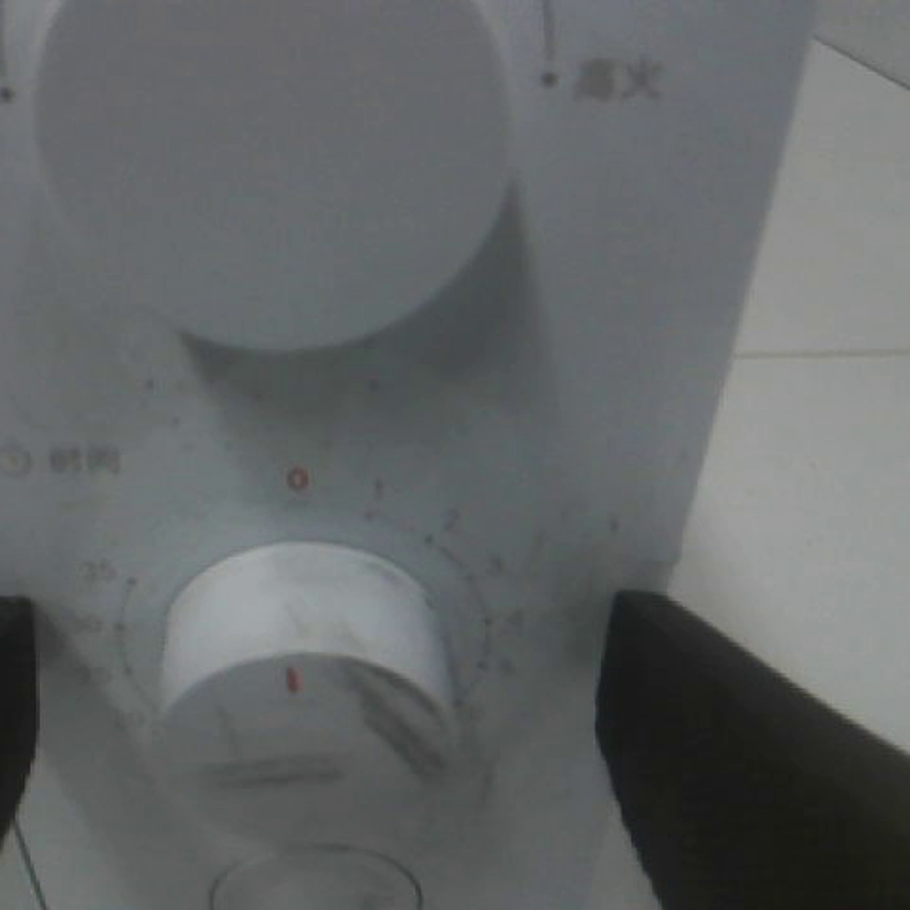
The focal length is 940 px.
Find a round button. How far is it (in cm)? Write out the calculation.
Location: (273, 171)
Opposite edges: (44, 175), (509, 175)
Span in the image = 509 - 44 = 465 px
True span ≈ 3.5 cm
Depth = focal length * true span / span in the image = 940 * 3.5 / 465 = 7.1 cm
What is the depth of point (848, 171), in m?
0.57
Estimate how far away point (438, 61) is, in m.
0.07
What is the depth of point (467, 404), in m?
0.10
